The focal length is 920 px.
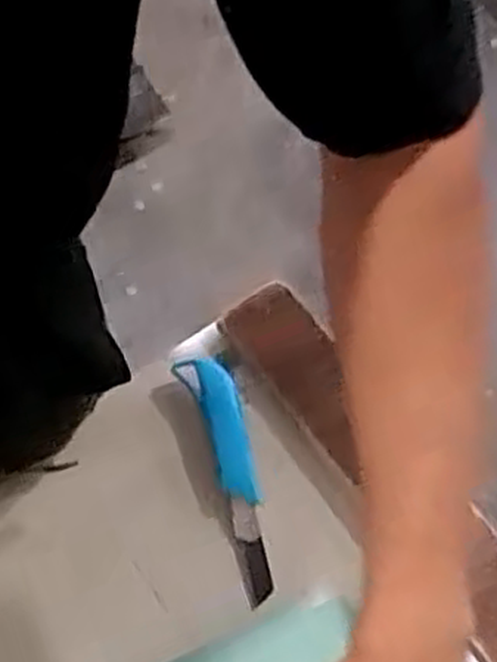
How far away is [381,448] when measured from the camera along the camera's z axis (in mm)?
462

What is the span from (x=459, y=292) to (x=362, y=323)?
0.050 meters

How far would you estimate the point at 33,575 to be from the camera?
0.693 m

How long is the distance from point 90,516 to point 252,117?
1.388 metres

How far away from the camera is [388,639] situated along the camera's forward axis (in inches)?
17.38

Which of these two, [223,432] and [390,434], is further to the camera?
[223,432]

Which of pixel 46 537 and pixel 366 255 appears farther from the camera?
pixel 46 537

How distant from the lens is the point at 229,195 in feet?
6.186

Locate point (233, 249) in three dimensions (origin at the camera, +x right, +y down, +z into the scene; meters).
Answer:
(-0.030, -0.160, 1.843)

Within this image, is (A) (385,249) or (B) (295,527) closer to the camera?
(A) (385,249)

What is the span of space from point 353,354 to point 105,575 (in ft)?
1.060

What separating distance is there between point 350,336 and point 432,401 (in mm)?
58

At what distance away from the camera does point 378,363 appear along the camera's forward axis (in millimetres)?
463

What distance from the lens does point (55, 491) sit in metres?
0.716

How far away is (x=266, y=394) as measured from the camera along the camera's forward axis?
29.51 inches

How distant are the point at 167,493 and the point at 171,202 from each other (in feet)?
3.971

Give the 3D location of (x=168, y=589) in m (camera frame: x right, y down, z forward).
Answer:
(-0.061, 0.197, 0.688)

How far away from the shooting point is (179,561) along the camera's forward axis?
69.8cm

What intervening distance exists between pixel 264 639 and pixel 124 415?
22.5 cm

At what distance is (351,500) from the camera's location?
2.324ft

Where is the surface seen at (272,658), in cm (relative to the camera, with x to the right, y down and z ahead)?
(1.5, 21.3, 58.6)
